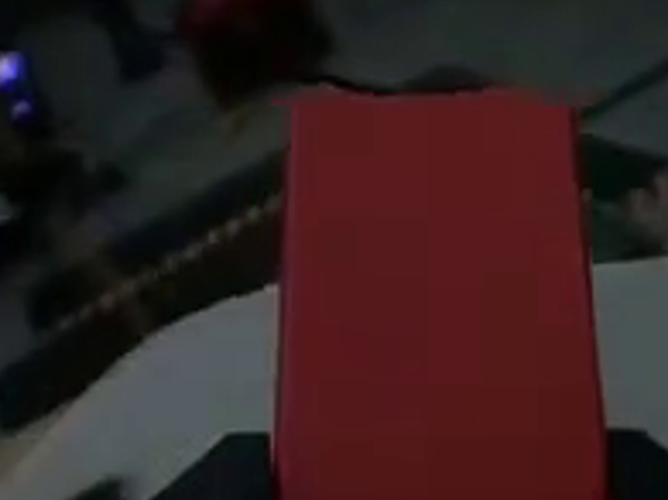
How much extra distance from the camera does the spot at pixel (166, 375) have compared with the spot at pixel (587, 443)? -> 16.7 cm
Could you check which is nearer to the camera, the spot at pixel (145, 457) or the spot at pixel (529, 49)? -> the spot at pixel (145, 457)
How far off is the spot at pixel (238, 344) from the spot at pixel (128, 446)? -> 3.5 cm
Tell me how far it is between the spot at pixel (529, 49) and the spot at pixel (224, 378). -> 311.8 cm
